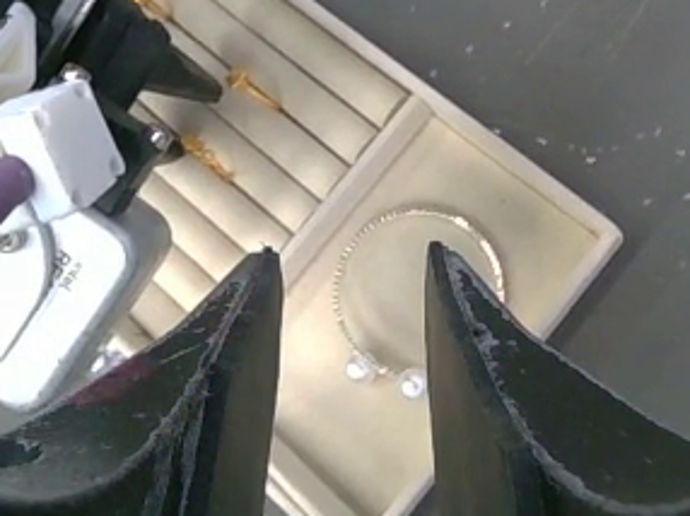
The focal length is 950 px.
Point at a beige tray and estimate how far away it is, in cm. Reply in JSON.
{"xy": [367, 143], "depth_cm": 32.4}
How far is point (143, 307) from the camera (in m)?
0.335
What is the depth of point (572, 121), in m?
0.318
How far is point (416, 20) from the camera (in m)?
0.339
